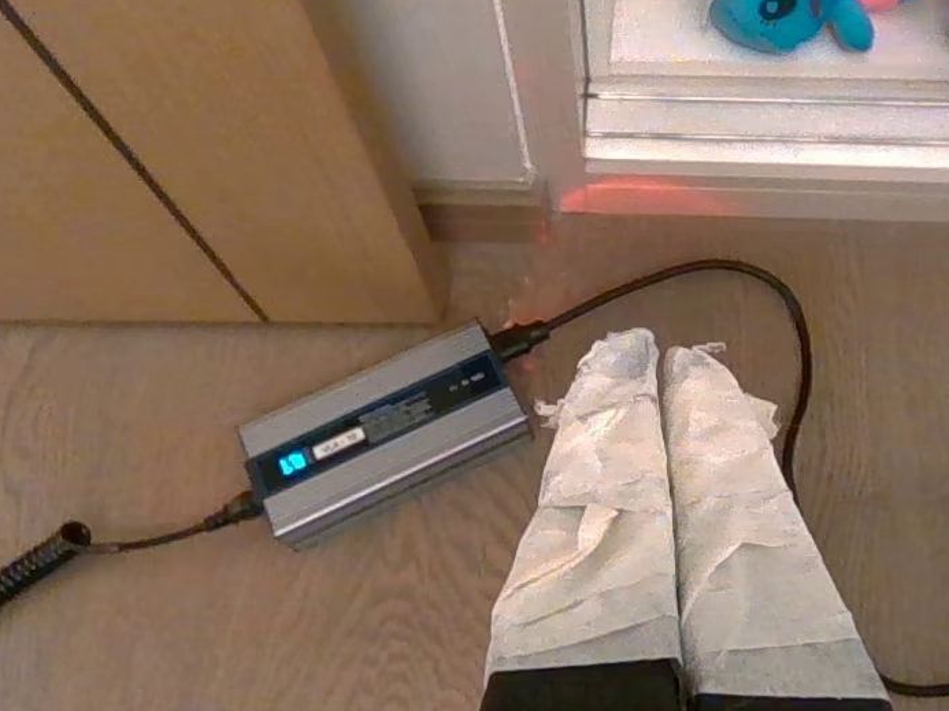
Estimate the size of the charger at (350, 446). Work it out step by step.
Physical size ≈ 23.0 cm
Opposite edges: (251, 493), (505, 376)
Apparent size = √((505 - 251)² + (493 - 376)²) = 280 px
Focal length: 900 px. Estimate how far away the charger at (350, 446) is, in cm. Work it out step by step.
Depth = focal length · physical size / apparent size = 900 · 23.0 / 280 = 73.9 cm
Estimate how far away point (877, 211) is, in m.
0.841
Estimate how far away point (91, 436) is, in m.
0.825
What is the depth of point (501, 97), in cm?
72.3
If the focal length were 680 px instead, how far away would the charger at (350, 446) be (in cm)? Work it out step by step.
Depth = focal length · physical size / apparent size = 680 · 23.0 / 280 = 55.9 cm
